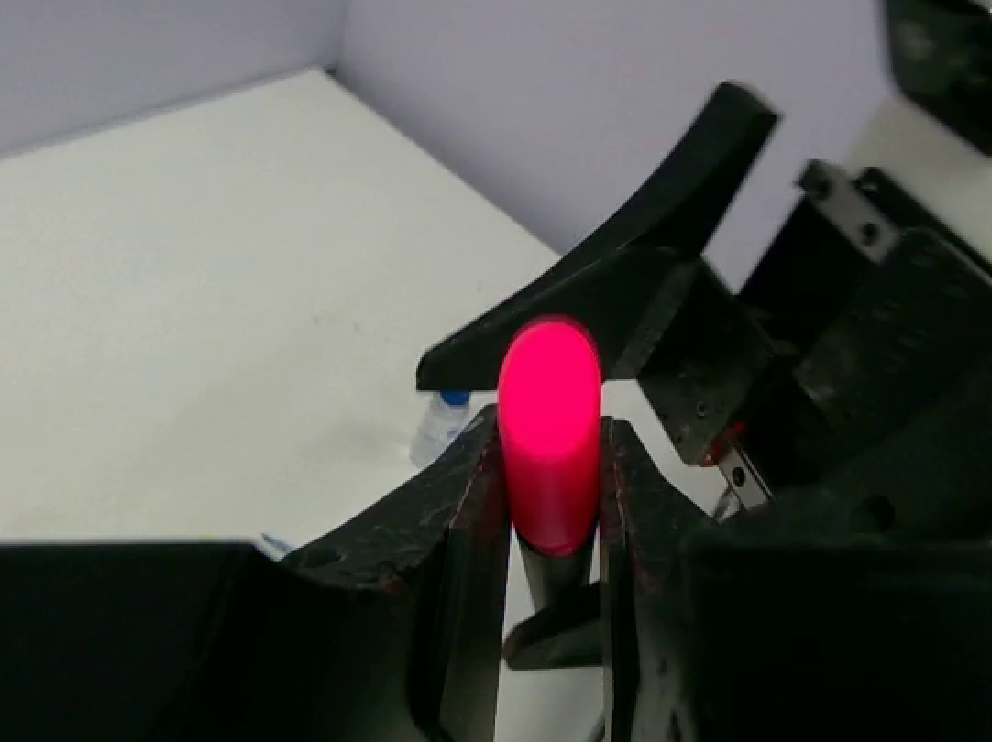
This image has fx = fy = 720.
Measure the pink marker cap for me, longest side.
Maybe 0.041 m.
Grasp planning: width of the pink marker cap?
It's about 0.016 m across.
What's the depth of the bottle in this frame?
About 0.555 m.
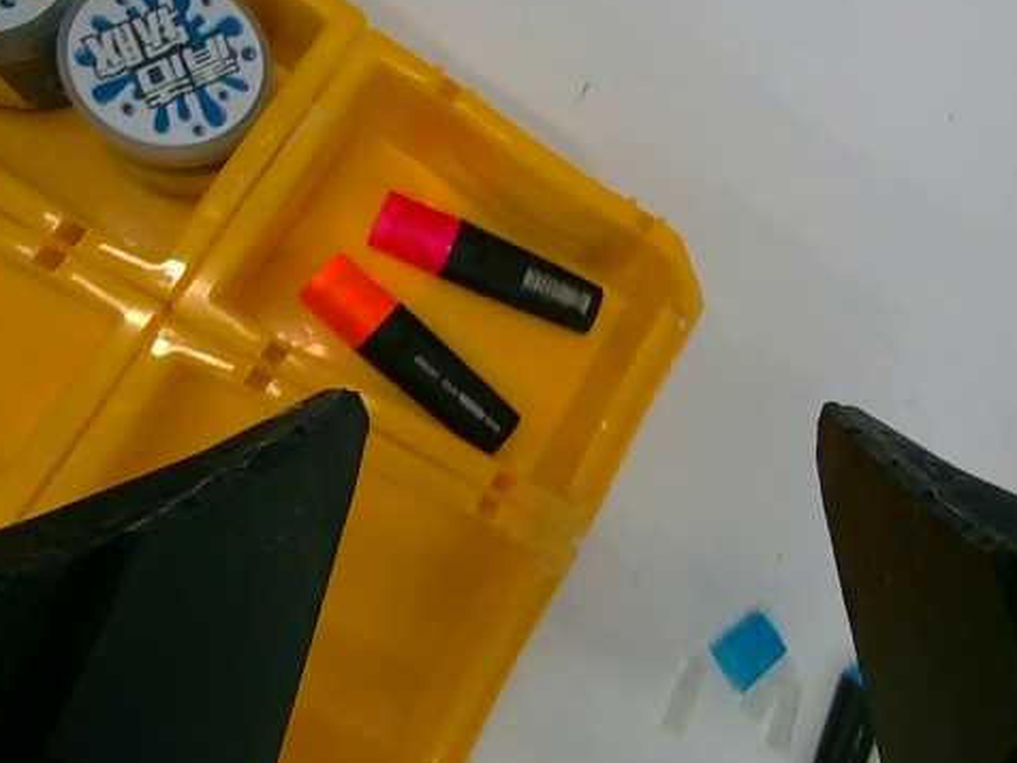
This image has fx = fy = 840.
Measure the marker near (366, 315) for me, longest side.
Maybe 0.102 m.
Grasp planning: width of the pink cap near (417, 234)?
It's about 0.033 m across.
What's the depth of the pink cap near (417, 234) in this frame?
About 0.352 m.
